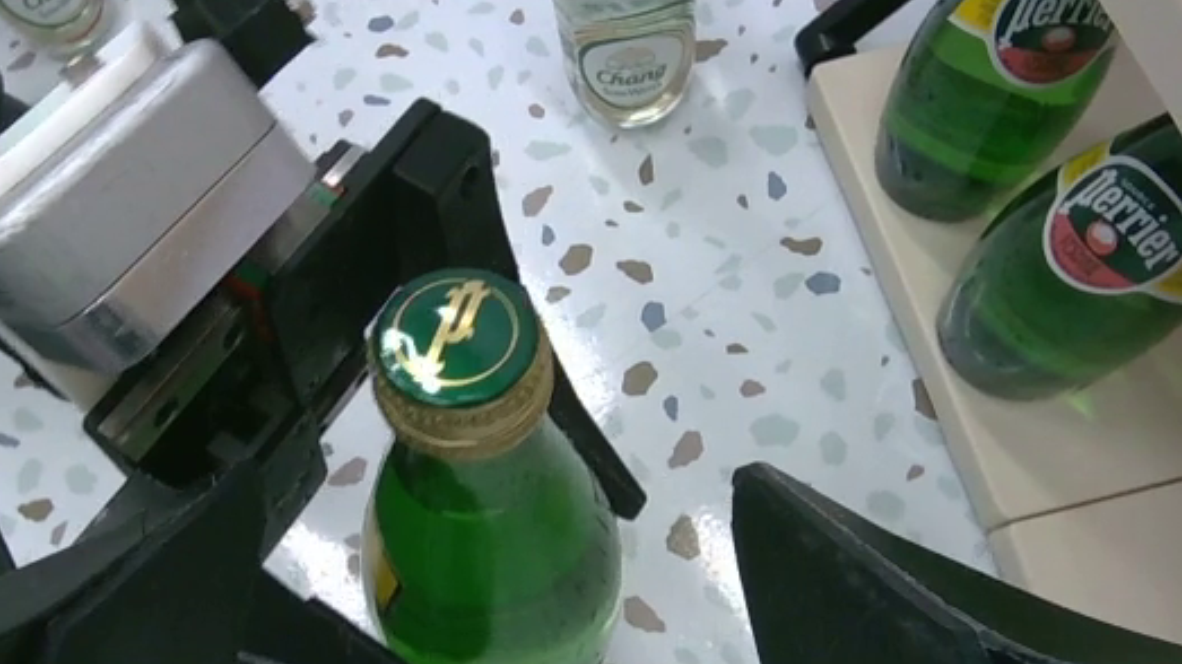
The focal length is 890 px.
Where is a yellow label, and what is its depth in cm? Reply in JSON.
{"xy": [975, 14], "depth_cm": 29.9}
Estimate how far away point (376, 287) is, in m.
0.211
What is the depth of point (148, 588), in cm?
10.1
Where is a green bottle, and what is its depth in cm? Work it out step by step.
Location: (1006, 64)
Edges: (925, 20), (1065, 135)
Size in pixels = √((1065 - 925)² + (135 - 20)²) = 181 px
Actual size ≈ 6.6 cm
Distance = focal length × actual size / size in pixels = 890 × 6.6 / 181 = 32.5 cm
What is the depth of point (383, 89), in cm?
50.7
